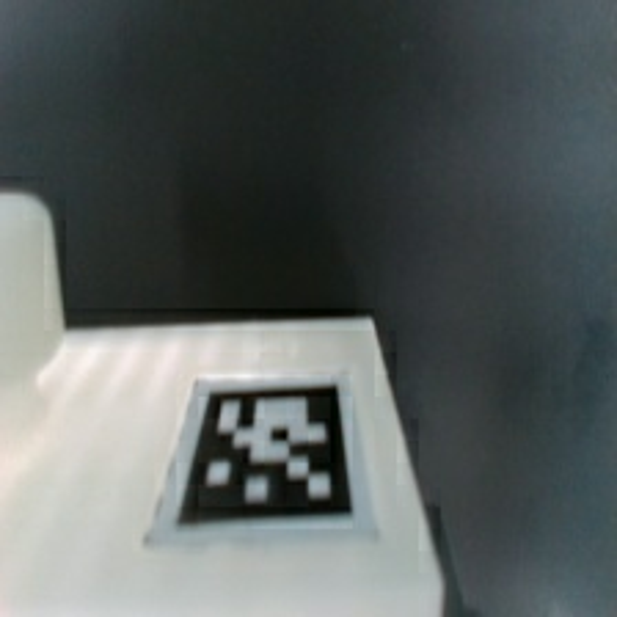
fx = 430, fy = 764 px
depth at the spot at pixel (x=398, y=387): 3 inches
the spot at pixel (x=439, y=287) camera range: 3 inches
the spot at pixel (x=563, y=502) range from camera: 4 inches
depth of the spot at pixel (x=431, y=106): 3 inches
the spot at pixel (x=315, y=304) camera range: 3 inches
